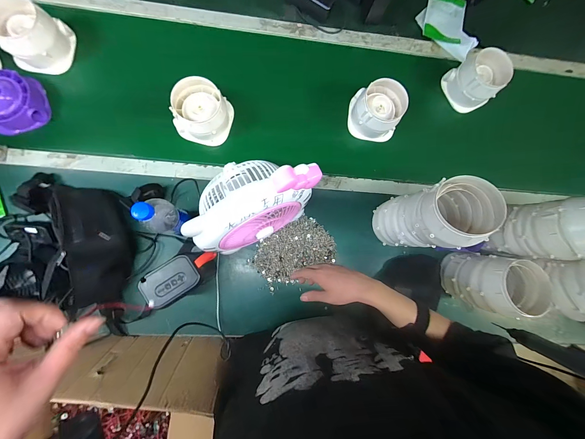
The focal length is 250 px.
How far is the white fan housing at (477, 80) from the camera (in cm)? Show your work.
Endpoints: (449, 104), (507, 54)
Real size ~ 22.3 cm
Size in the image = sqrt((507 - 449)**2 + (104 - 54)**2) = 77 px
Depth = focal length * real size / size in the image = 250 * 22.3 / 77 = 72.4 cm
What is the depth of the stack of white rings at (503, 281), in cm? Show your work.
Endpoints: (440, 278), (551, 293)
Real size ~ 27.2 cm
Size in the image = sqrt((551 - 440)**2 + (293 - 278)**2) = 112 px
Depth = focal length * real size / size in the image = 250 * 27.2 / 112 = 60.7 cm
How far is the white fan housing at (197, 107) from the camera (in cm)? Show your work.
Endpoints: (202, 76), (202, 145)
Real size ~ 17.6 cm
Size in the image = 145 - 76 = 69 px
Depth = focal length * real size / size in the image = 250 * 17.6 / 69 = 63.8 cm
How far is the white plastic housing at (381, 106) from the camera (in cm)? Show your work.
Endpoints: (380, 78), (380, 142)
Real size ~ 17.6 cm
Size in the image = 142 - 78 = 64 px
Depth = focal length * real size / size in the image = 250 * 17.6 / 64 = 68.8 cm
